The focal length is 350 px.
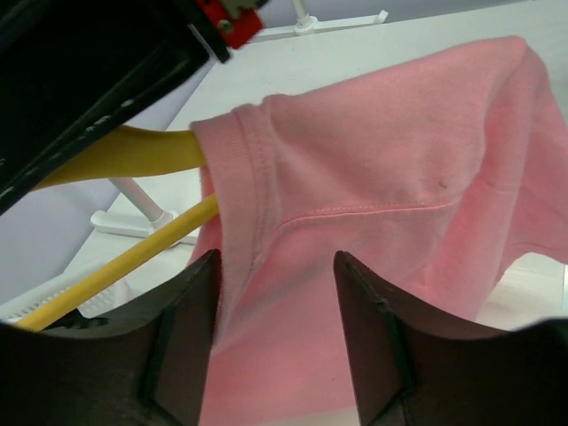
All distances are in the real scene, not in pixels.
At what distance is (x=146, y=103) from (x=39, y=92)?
24 mm

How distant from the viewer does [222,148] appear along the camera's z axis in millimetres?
111

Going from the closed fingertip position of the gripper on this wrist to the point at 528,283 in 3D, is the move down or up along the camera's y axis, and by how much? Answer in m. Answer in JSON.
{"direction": "down", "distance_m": 0.044}

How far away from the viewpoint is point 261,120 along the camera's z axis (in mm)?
114

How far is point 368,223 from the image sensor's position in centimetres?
14.6

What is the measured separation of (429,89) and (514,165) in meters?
0.063

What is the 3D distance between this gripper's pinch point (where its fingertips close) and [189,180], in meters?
0.506

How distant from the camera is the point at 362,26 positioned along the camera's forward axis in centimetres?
69.0

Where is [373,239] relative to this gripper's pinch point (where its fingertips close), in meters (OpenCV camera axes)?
(0.041, -0.009, 0.005)

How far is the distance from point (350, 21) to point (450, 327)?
0.777 meters

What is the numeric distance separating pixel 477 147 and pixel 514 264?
0.258 metres

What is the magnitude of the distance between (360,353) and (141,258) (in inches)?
3.34

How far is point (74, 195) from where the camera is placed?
2.015ft

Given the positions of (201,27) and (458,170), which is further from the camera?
(458,170)

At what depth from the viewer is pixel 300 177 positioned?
128mm

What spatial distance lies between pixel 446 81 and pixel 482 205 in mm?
72

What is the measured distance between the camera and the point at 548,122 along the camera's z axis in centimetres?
15.8

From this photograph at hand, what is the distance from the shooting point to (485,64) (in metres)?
0.131

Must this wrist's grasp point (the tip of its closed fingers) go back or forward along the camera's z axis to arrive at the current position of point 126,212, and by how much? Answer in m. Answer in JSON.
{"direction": "forward", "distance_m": 0.486}

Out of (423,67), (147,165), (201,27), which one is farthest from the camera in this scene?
(423,67)

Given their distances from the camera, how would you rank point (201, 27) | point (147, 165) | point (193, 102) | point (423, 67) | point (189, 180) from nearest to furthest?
point (201, 27), point (147, 165), point (423, 67), point (189, 180), point (193, 102)

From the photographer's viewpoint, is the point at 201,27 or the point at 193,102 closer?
the point at 201,27

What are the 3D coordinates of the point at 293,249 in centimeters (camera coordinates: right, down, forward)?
(0.3, 1.4, 14.5)

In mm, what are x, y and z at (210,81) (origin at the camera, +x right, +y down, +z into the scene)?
(-174, -315, 803)

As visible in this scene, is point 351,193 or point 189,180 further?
point 189,180

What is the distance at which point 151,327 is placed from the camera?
7.1 cm

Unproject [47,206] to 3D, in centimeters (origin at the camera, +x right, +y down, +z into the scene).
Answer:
(-40.3, -1.7, 58.0)
